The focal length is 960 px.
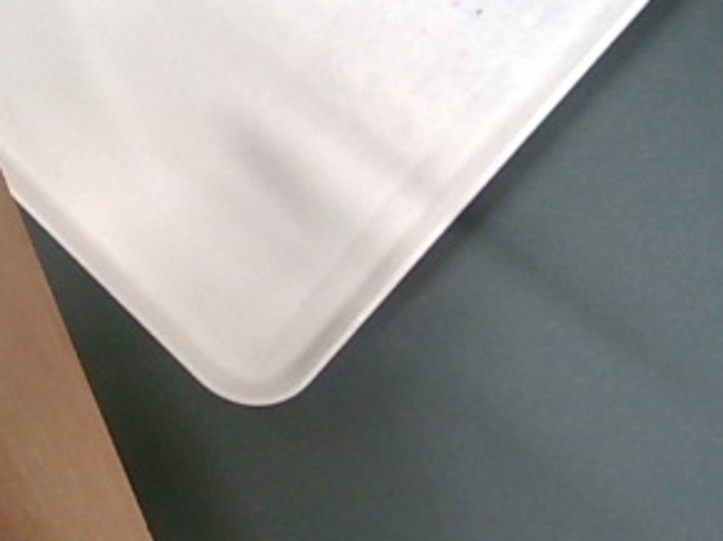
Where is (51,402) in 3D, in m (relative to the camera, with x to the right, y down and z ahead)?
(-0.067, 0.029, 0.201)

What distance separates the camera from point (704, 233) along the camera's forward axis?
0.337 m

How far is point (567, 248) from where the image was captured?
35.1 cm

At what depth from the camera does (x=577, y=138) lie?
1.125ft

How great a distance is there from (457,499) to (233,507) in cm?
9.9

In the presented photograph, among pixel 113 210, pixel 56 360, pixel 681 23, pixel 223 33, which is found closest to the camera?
pixel 56 360

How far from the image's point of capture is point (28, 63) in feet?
1.309

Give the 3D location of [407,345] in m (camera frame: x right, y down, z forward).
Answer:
(0.017, 0.029, 0.376)

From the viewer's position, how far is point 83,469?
202mm

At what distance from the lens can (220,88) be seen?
14.79 inches

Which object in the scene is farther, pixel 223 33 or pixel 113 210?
pixel 113 210

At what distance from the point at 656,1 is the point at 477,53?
59 millimetres

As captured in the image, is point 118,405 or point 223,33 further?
point 118,405

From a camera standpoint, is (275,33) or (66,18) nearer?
(275,33)

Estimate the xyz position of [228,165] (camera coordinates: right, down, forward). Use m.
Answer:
(-0.054, -0.042, 0.380)

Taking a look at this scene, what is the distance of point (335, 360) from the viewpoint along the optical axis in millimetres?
386

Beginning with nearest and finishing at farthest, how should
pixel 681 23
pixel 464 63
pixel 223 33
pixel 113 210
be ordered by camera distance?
pixel 681 23
pixel 464 63
pixel 223 33
pixel 113 210

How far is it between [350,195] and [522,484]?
0.127m

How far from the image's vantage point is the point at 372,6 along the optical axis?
1.158ft

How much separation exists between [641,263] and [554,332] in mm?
39

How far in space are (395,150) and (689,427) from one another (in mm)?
142

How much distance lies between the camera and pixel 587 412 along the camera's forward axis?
0.360 metres

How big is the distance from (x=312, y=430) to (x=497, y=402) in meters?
0.077
